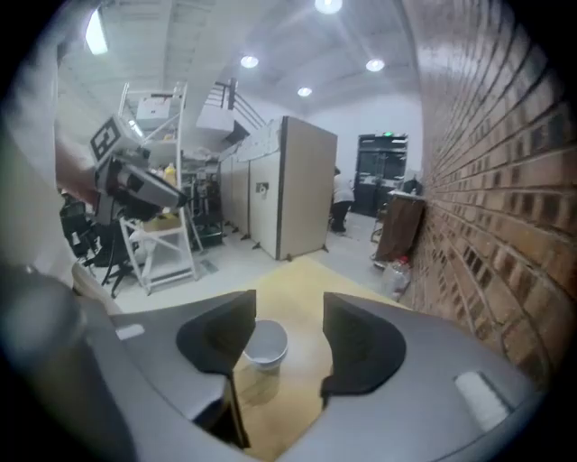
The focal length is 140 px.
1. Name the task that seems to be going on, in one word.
Grasping
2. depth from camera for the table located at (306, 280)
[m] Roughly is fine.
The table located at (306, 280) sits about 0.5m away.
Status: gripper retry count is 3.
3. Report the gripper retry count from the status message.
3 retries
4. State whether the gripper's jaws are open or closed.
Open
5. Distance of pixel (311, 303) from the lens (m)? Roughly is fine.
0.4m from the camera.
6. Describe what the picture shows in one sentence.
A gripper with two dark fingers is positioned around a small whitish cup on a yellowish surface, in a large room with partitions, a white metal frame and a brick wall.
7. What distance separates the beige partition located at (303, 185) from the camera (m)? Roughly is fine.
It's 1.7m away.
